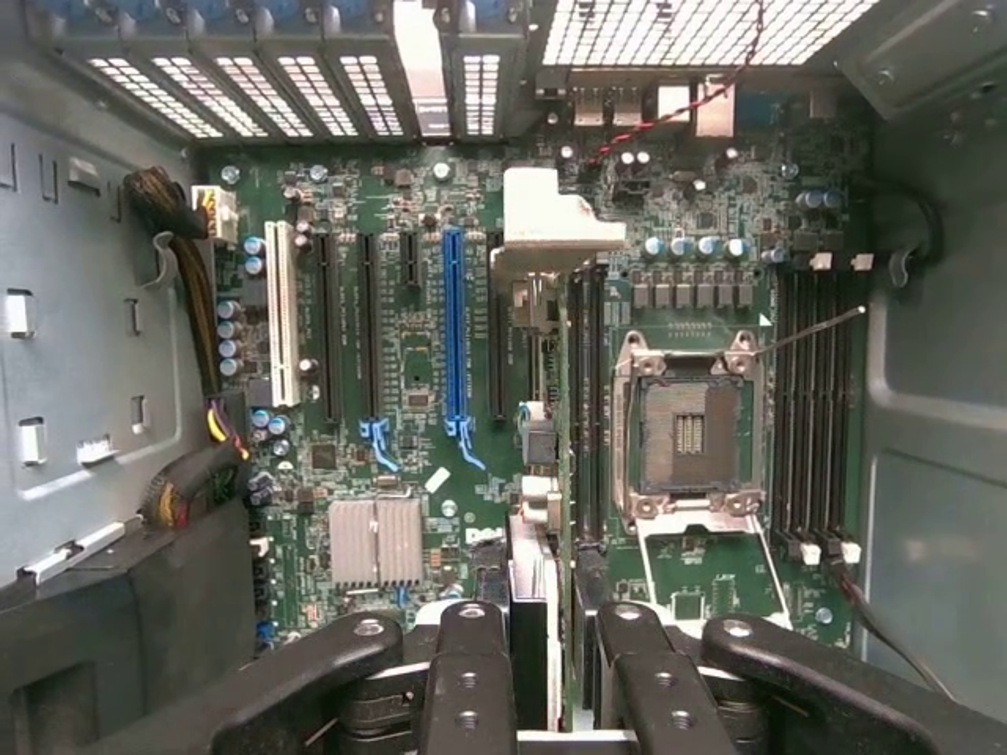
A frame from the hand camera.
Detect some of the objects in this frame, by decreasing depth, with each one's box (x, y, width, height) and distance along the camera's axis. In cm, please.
green computer motherboard: [206, 98, 661, 547], 30.3 cm
black cable bundle: [858, 176, 86, 87], 27.0 cm
black cable bundle: [140, 444, 102, 84], 23.8 cm
black cable bundle: [124, 167, 96, 228], 22.8 cm

